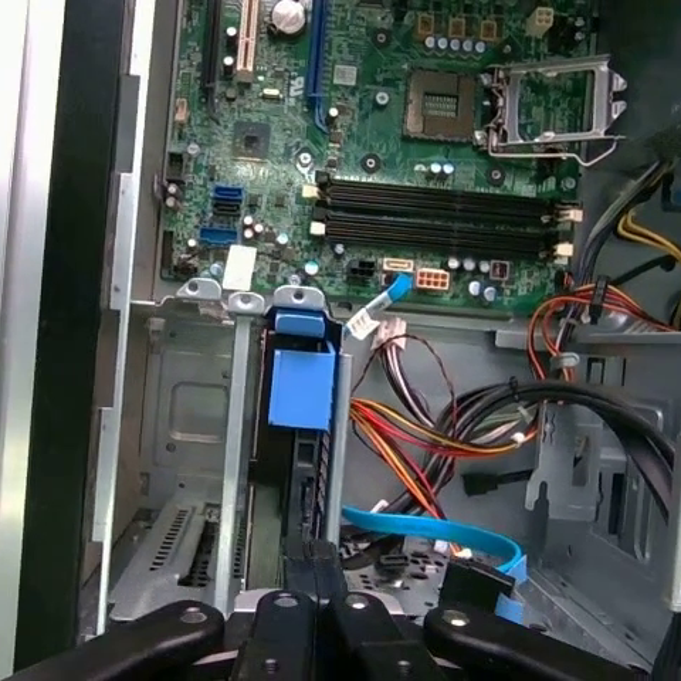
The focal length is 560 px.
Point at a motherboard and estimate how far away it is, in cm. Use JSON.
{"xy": [368, 142], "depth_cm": 33.0}
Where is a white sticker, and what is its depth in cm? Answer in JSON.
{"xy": [241, 258], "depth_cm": 27.4}
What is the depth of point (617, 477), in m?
0.338
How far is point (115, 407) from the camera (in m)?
0.183
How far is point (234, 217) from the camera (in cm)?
32.9
